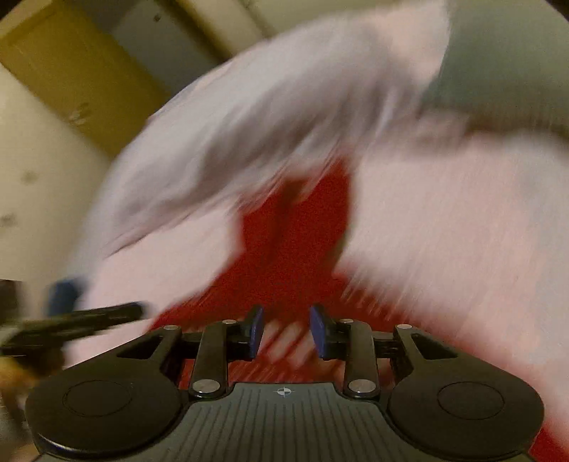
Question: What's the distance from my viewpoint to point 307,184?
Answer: I'd estimate 0.30 metres.

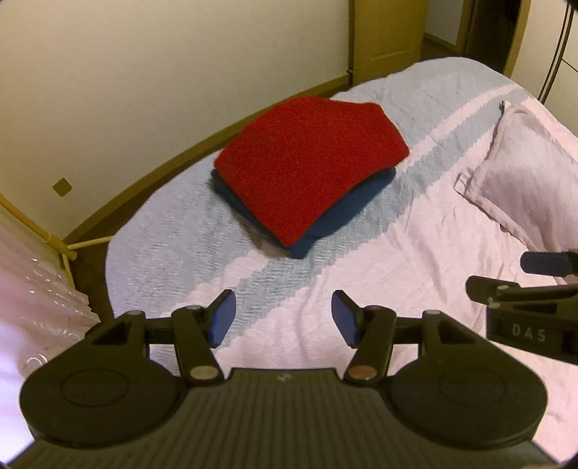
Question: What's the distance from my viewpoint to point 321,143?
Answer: I'd estimate 0.37 metres.

